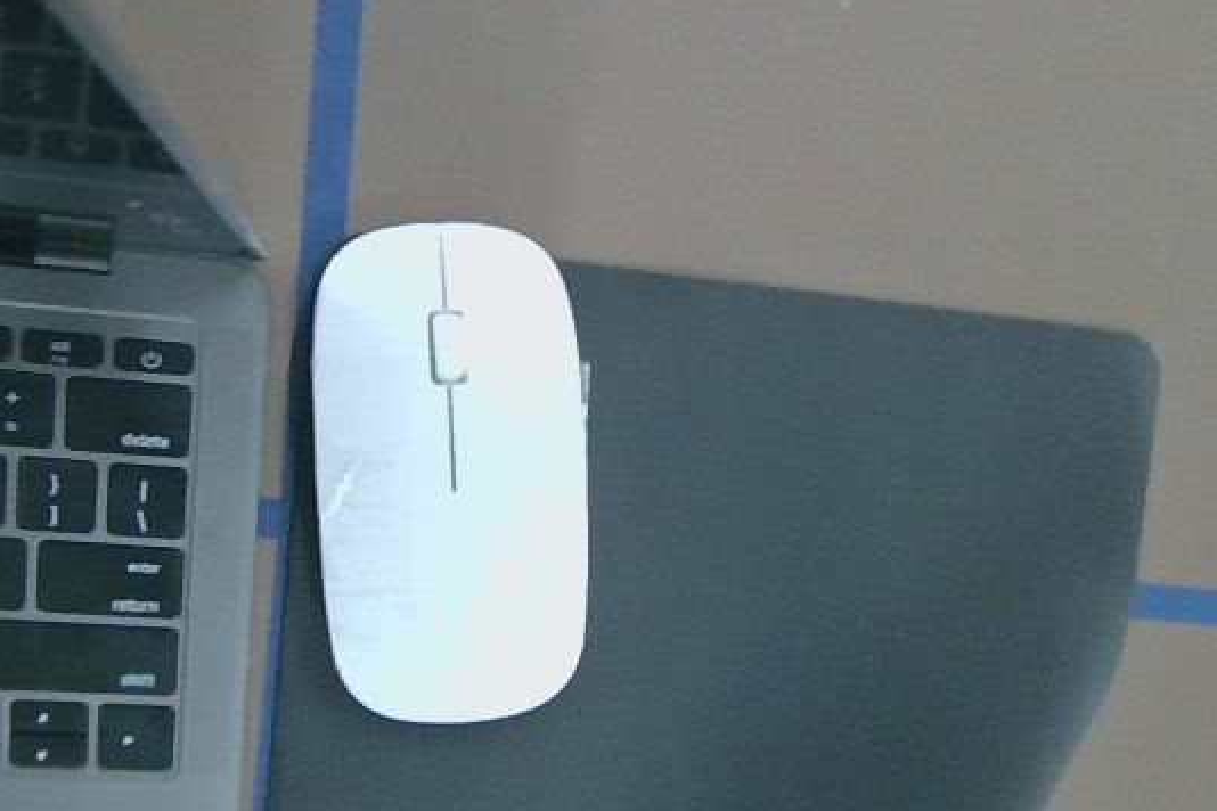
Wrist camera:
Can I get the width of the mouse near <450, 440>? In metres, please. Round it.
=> approximately 0.06 metres
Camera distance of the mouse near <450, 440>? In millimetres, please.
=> approximately 239 millimetres
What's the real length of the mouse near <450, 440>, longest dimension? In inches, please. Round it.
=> approximately 5 inches
